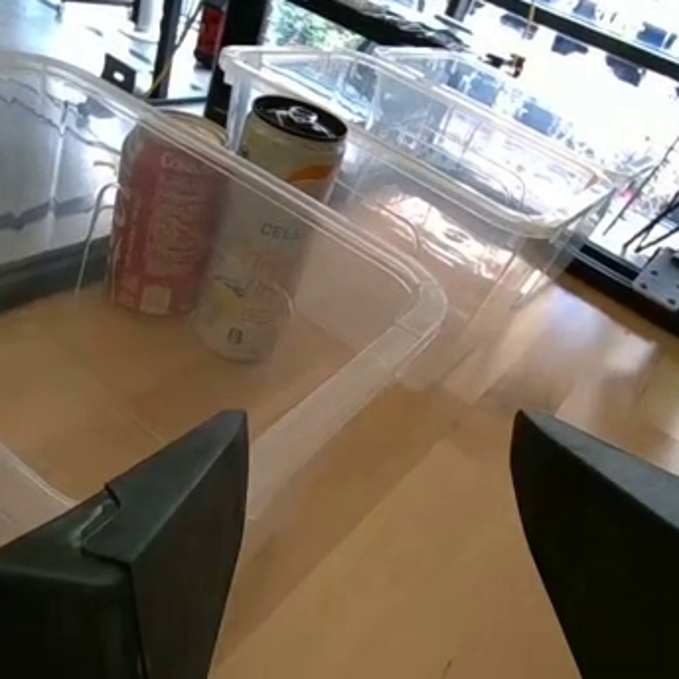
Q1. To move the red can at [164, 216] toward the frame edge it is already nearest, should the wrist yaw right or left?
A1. right

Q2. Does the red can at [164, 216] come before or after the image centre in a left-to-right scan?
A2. before

